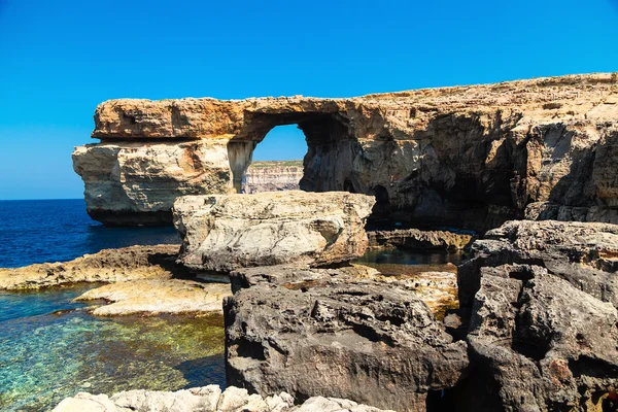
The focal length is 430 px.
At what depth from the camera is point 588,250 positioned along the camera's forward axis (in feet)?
29.2

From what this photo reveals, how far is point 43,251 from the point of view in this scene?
108ft

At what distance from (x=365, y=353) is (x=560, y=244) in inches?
217

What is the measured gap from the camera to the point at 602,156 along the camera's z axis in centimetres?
1675

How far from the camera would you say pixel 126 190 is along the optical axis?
39562 mm

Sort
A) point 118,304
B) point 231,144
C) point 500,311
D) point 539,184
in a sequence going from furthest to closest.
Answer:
point 231,144 > point 539,184 > point 118,304 > point 500,311

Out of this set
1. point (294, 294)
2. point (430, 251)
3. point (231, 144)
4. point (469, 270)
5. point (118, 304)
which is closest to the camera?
point (294, 294)

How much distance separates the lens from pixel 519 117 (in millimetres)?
29234

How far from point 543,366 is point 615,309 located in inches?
83.9

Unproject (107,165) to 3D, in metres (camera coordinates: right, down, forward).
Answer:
(-18.77, -3.79, 39.94)

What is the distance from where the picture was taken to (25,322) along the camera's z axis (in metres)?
14.5

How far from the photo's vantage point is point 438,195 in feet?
124

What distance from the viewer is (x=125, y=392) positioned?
5879mm

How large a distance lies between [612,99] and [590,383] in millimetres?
29307

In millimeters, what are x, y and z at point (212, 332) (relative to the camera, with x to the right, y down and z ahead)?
(-2895, 3792, 12875)

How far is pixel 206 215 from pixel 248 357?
41.5 feet

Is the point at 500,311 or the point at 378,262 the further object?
the point at 378,262

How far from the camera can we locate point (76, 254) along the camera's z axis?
30.3 meters

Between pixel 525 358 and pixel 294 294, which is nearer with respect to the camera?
pixel 525 358

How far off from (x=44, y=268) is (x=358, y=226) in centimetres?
1579

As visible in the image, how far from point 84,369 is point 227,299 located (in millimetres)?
4620

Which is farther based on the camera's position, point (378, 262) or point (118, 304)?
point (378, 262)

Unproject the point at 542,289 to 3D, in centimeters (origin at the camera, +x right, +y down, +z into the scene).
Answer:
(402, 145, 739)
